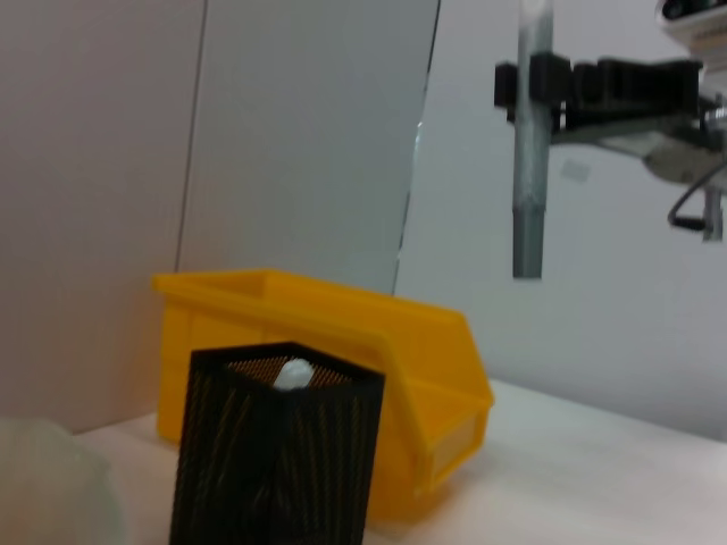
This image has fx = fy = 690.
pixel (637,379) depth (inches) ... 30.9
more distant: pixel (595,390) or pixel (207,47) ... pixel (595,390)
d(pixel (382,348), pixel (183,395)) (inches) ... 6.5
pixel (382,348) depth (inches) ... 15.7
lens-to-pixel (243,89) distance (inches) ... 22.6
measured depth of pixel (183,395) (inches) ... 19.1
